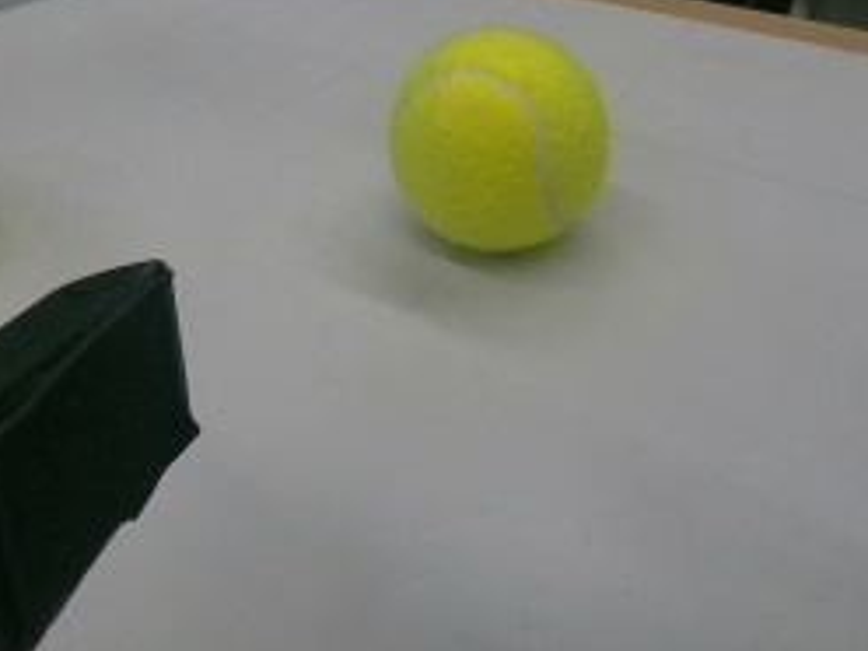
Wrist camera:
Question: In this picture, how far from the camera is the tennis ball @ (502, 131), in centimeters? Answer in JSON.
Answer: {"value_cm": 20.1}

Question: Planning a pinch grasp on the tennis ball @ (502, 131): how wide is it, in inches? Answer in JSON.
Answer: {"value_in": 2.4}

